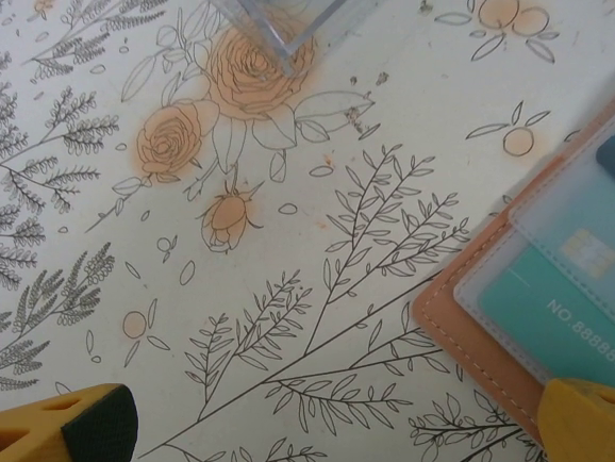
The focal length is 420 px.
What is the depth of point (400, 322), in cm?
11.7
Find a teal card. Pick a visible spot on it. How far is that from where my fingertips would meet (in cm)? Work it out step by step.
Where the fingertips would meet: at (336, 403), depth ≈ 9.3 cm
Teal card: at (550, 318), depth ≈ 10.1 cm
Forward = object depth − fingertip depth = 10.1 − 9.3 = 0.8 cm
Right of the fingertips ≈ 5.2 cm
Down from the fingertips ≈ -1.8 cm
Straight-line distance = √(forward² + right² + down²) = √(0.8² + 5.2² + (-1.8)²) = 5.6 cm
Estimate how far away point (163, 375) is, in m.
0.14
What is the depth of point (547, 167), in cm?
11.2
